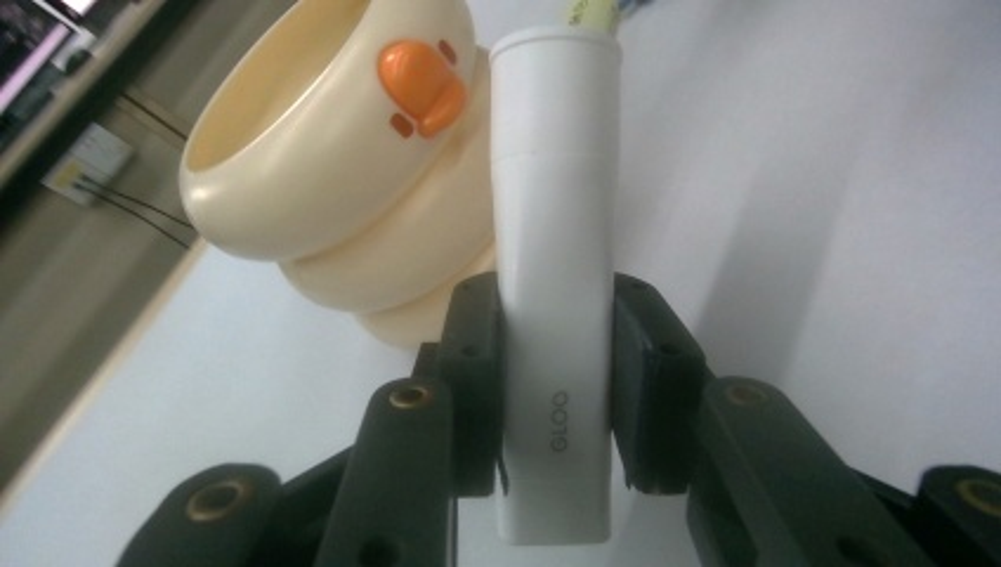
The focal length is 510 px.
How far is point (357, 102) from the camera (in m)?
0.115
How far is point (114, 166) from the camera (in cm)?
115.2
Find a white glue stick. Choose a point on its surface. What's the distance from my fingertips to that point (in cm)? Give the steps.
Where the fingertips would meet: pixel (545, 317), depth: about 11.4 cm
White glue stick: pixel (555, 272), depth: about 9.0 cm
Ahead = object depth - fingertip depth = 9.0 - 11.4 = -2.4 cm
Right of the fingertips: about 0.0 cm
Down from the fingertips: about -0.9 cm
Total distance = sqrt(ahead^2 + right^2 + down^2) = sqrt((-2.4)^2 + 0.0^2 + (-0.9)^2) = 2.6 cm
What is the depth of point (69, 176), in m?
1.096
